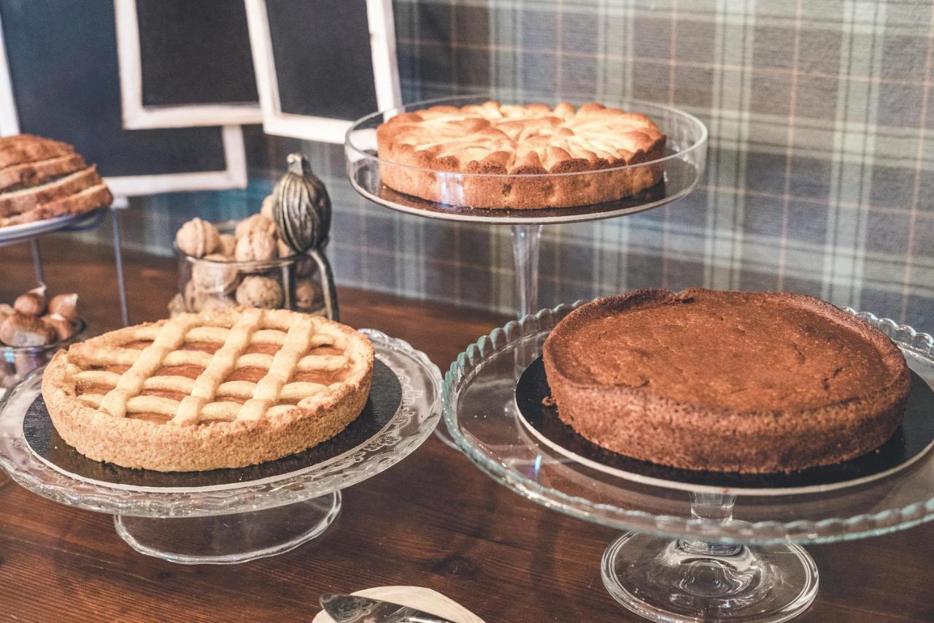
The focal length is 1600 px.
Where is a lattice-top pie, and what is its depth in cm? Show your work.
Location: (210, 390)
Edge pixels: (47, 404), (370, 373)
Apparent size = sqrt((370 - 47)^2 + (404 - 373)^2) = 324 px
Actual size: about 25.2 cm
Distance = focal length * actual size / apparent size = 1600 * 25.2 / 324 = 124.4 cm
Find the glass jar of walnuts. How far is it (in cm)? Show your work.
Location: (242, 269)
Edge pixels: (179, 257), (320, 283)
Apparent size = sqrt((320 - 179)^2 + (283 - 257)^2) = 143 px
Actual size: about 13.8 cm
Distance = focal length * actual size / apparent size = 1600 * 13.8 / 143 = 154.4 cm
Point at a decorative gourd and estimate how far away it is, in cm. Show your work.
Location: (302, 207)
Edge pixels: (295, 153), (306, 250)
Apparent size = sqrt((306 - 295)^2 + (250 - 153)^2) = 98 px
Actual size: about 9.2 cm
Distance = focal length * actual size / apparent size = 1600 * 9.2 / 98 = 150.2 cm
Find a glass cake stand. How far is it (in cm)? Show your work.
Location: (527, 220)
Edge pixels: (353, 186), (700, 172)
Apparent size = sqrt((700 - 353)^2 + (186 - 172)^2) = 347 px
Actual size: about 29.2 cm
Distance = focal length * actual size / apparent size = 1600 * 29.2 / 347 = 134.6 cm
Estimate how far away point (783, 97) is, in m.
1.472
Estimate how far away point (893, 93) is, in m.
1.420
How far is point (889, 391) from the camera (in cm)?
108.0
